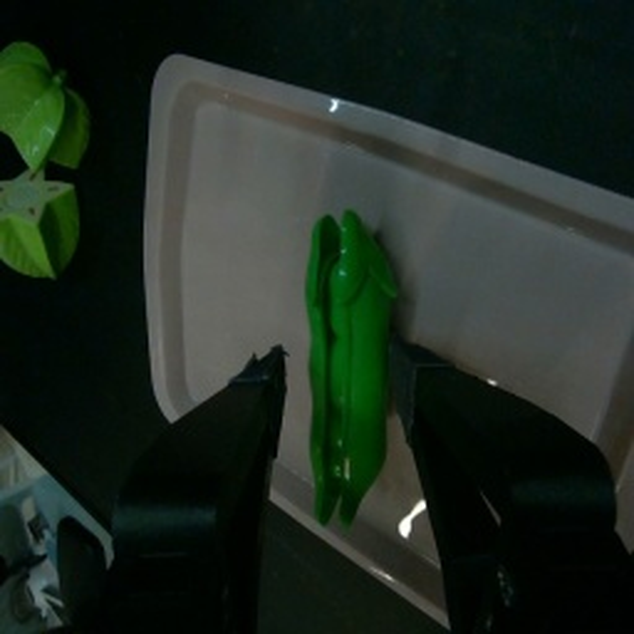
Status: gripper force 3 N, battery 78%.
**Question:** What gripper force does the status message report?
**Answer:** The reported gripper force is 3 N.

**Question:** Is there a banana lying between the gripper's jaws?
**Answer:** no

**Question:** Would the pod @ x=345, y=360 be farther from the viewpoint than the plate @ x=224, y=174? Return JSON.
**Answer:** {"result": false}

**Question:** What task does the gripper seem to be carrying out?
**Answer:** picking up or placing a toy pea pod

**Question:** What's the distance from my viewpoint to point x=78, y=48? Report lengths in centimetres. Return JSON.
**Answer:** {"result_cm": 21.6}

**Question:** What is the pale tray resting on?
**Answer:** a dark surface

